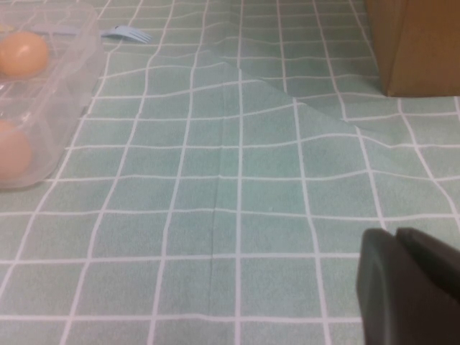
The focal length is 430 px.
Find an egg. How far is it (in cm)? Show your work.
Location: (24, 53)
Endpoints: (24, 31), (24, 75)
Size in the image = 75 − 31 = 44 px
Actual size ≈ 4.6 cm
Depth = focal length × actual size ÷ size in the image = 430 × 4.6 ÷ 44 = 45.0 cm
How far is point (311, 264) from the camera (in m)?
0.261
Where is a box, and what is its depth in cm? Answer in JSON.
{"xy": [415, 32], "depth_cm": 35.3}
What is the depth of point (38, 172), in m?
0.332
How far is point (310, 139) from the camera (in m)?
0.348
